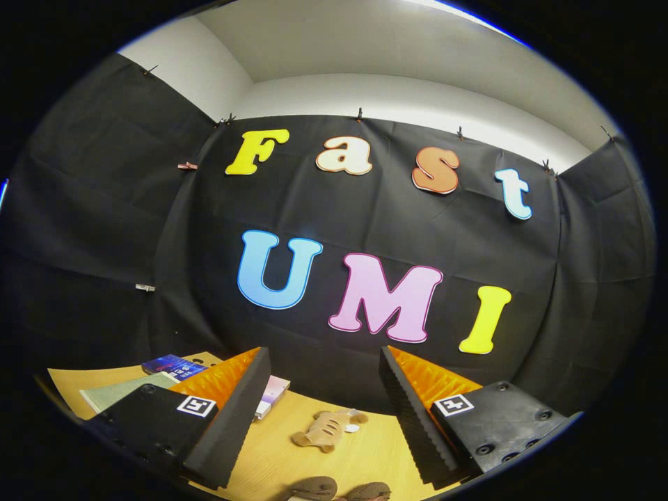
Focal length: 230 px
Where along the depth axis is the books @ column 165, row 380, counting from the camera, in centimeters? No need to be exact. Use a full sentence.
The camera sees the books @ column 165, row 380 at a depth of 35 centimeters.
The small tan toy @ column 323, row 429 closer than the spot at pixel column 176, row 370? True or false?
True
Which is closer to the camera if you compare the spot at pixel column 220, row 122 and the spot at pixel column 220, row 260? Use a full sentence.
Comparing the spot at pixel column 220, row 122 and the spot at pixel column 220, row 260, the smaller distance from the camera belongs to the spot at pixel column 220, row 260.
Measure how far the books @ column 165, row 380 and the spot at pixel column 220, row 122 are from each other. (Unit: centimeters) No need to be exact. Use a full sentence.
The segment joining the books @ column 165, row 380 and the spot at pixel column 220, row 122 has a length of 158 centimeters.
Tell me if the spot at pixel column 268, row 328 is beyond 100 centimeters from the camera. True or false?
False
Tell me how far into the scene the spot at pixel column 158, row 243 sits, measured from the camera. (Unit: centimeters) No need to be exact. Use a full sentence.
The distance between the camera and the spot at pixel column 158, row 243 comes out to 91 centimeters.
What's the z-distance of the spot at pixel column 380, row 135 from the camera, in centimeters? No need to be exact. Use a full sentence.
In camera coordinates, the spot at pixel column 380, row 135 has a depth of 89 centimeters.
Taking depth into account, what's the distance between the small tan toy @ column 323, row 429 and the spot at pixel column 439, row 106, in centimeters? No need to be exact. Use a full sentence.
Going straight from the small tan toy @ column 323, row 429 to the spot at pixel column 439, row 106 covers 160 centimeters.
